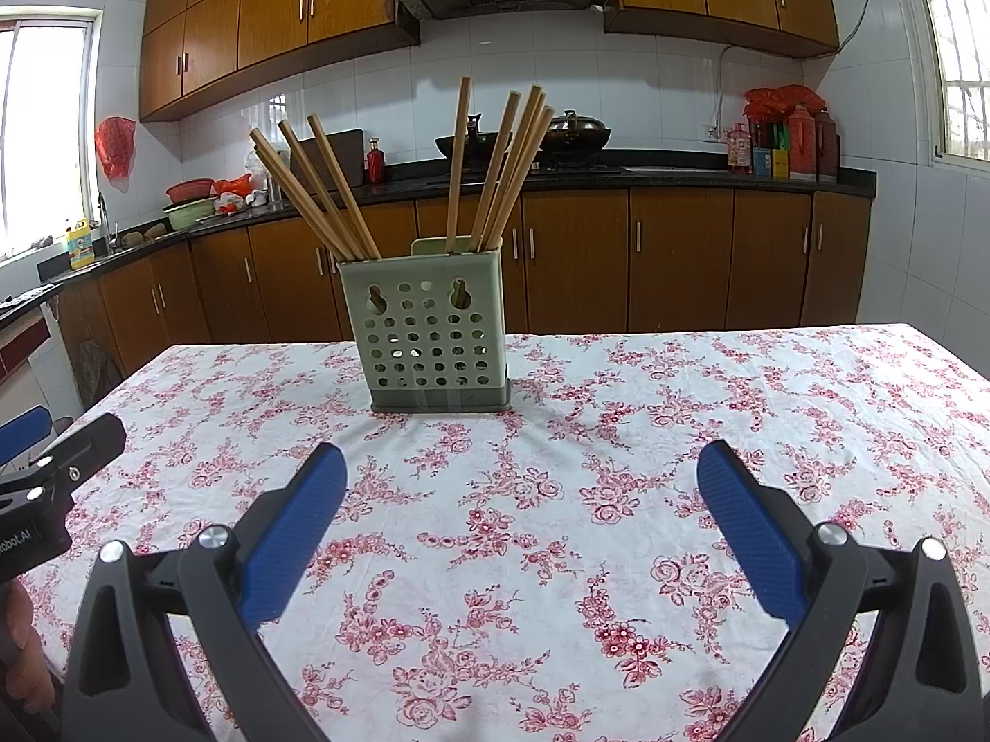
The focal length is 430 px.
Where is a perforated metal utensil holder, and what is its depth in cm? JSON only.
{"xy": [426, 313], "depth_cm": 33.1}
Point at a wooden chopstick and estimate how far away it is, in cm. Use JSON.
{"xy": [315, 122], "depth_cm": 26.0}
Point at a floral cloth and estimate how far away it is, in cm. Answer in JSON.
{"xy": [523, 591], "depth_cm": 19.8}
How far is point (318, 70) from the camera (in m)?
1.692
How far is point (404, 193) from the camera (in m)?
1.405
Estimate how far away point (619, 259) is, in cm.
148.5
